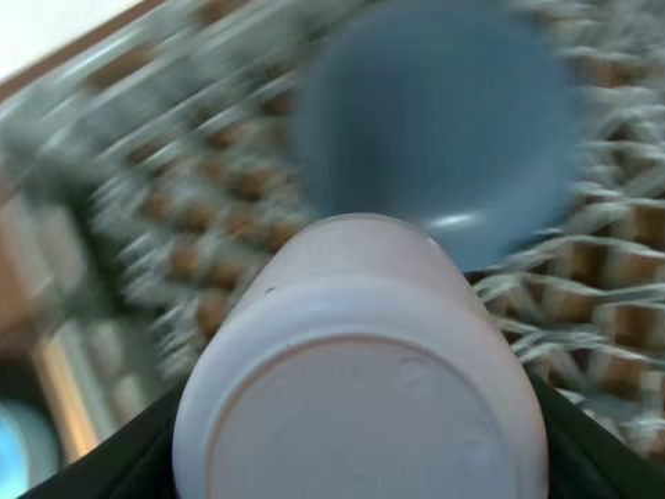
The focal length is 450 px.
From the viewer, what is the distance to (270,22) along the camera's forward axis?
13.95 inches

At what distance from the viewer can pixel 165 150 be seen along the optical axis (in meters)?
0.387

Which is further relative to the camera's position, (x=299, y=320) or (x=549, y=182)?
(x=549, y=182)

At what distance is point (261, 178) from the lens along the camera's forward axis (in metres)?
0.372

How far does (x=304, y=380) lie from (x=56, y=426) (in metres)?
0.405

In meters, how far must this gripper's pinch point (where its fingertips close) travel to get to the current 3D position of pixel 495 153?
0.200

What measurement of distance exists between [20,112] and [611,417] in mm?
462

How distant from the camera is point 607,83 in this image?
33.7cm

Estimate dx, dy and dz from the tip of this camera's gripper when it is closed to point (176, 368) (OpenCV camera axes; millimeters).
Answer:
(-124, 57, 257)

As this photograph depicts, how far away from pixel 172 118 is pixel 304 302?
1.215ft

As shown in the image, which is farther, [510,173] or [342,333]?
[510,173]

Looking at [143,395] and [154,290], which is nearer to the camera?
[143,395]

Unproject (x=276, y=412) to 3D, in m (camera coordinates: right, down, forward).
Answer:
(-0.008, 0.023, 0.064)

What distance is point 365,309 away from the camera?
6.4 cm

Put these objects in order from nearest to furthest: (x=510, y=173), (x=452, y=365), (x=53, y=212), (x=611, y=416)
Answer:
(x=452, y=365) → (x=510, y=173) → (x=611, y=416) → (x=53, y=212)

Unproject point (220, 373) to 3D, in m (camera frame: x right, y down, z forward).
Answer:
(-0.016, 0.018, 0.066)

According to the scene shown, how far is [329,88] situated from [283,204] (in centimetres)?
11.2

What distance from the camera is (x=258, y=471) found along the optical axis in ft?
0.213

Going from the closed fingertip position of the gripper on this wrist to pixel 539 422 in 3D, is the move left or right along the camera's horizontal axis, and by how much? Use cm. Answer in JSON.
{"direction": "right", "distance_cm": 2.8}

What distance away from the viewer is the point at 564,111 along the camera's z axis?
9.90 inches

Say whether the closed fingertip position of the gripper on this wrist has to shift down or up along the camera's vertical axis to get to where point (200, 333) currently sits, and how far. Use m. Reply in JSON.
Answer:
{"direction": "down", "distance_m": 0.032}

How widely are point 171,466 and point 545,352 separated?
30.2cm

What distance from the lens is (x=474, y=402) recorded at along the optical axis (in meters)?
0.062

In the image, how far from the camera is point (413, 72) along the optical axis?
268mm

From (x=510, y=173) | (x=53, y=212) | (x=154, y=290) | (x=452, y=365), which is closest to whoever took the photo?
(x=452, y=365)

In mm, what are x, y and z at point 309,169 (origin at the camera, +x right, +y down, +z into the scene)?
(-14, -50, 281)

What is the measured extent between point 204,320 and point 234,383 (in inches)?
12.16
